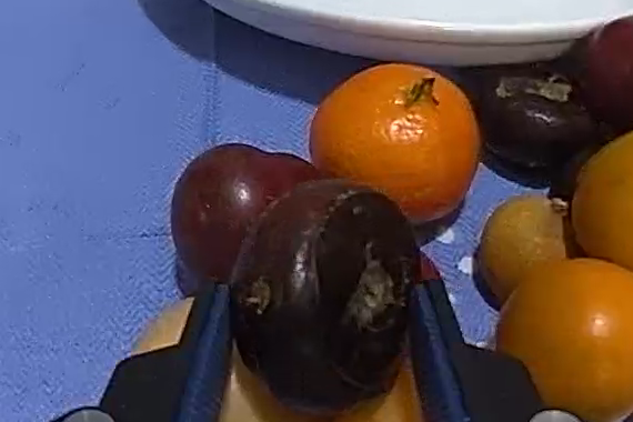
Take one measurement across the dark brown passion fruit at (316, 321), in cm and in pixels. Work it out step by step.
Physical size ≈ 4.2 cm
Endpoints: (302, 412), (340, 179)
Size in the image = √((340 − 302)² + (412 − 179)²) = 236 px
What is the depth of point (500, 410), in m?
0.079
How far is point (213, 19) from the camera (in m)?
0.267
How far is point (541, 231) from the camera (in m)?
0.160
